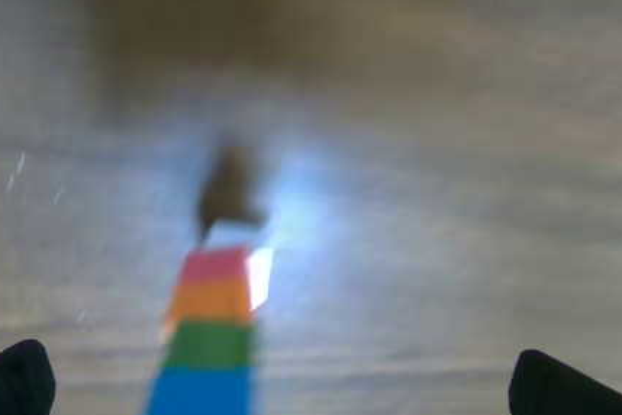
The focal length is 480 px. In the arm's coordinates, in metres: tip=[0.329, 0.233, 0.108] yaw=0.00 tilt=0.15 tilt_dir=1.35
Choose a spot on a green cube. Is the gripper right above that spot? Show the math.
Green cube: at (212, 344)
Spot straight below the gripper: (275, 202)
Error right in the image: about -0.019 m
Error up in the image: about -0.017 m
Image right, in the arm's axes = (cos(yaw), sin(yaw)) = (cos(0.00), sin(0.00)) = (1.000, 0.000)
Image up, in the arm's axes = (-sin(yaw), cos(yaw)) = (0.000, 1.000)
Move = error right * image right + error up * image up = -0.019 * (1.000, 0.000) + (-0.017) * (0.000, 1.000) = (-0.019, -0.017) m
Target = tip + move = (0.329, 0.233) + (-0.019, -0.017) = (0.310, 0.216) m
Length of the move = sqrt((-0.019)^2 + (-0.017)^2) = 0.025 m
Lined up (within 0.02 m)? 0.025 >= 0.02, so no
